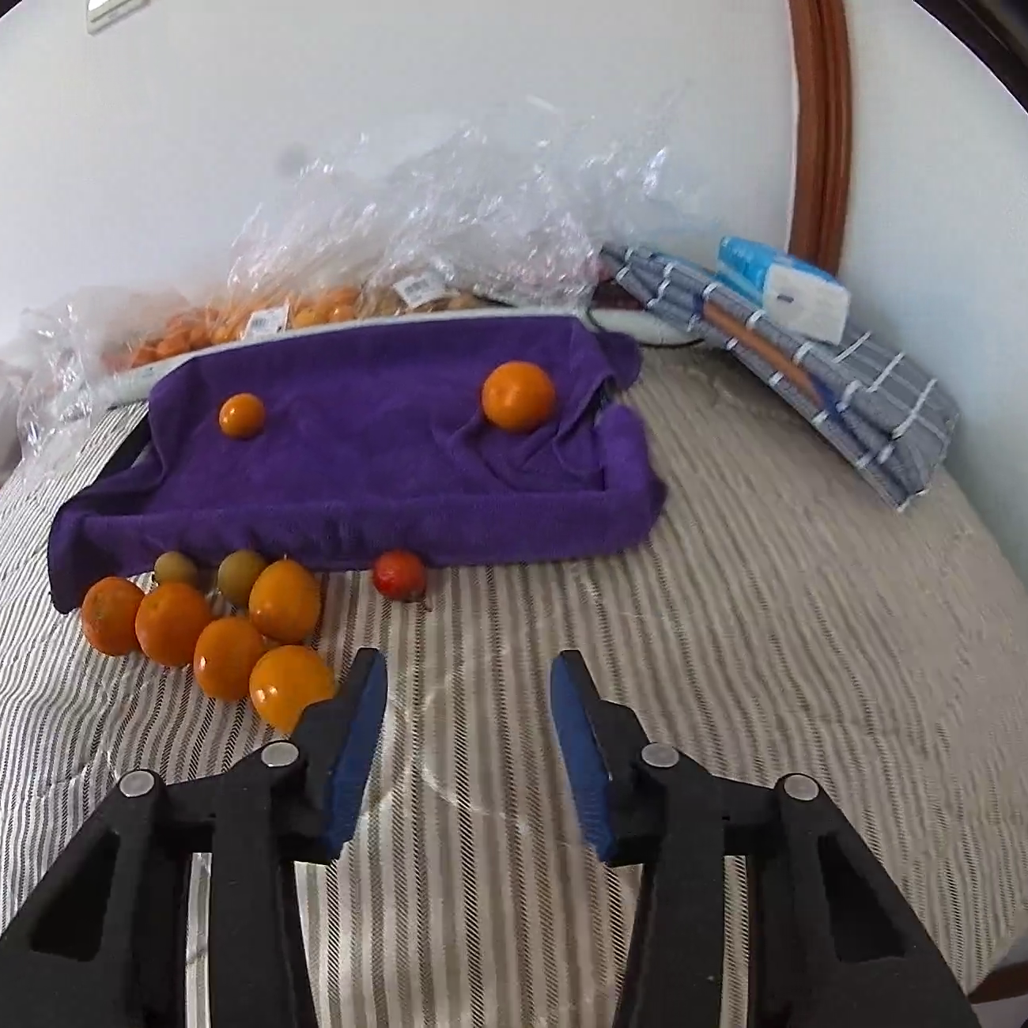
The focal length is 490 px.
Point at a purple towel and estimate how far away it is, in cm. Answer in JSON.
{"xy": [376, 451], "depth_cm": 28.0}
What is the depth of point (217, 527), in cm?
21.6
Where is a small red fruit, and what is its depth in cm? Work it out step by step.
Pixel: (398, 572)
Edges: (372, 576), (425, 576)
Apparent size = 425 − 372 = 53 px
Actual size ≈ 2.3 cm
Distance = focal length × actual size ÷ apparent size = 490 × 2.3 ÷ 53 = 21.3 cm
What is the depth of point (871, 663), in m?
0.164
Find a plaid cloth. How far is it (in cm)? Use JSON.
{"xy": [863, 394], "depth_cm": 22.3}
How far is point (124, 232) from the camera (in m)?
0.390
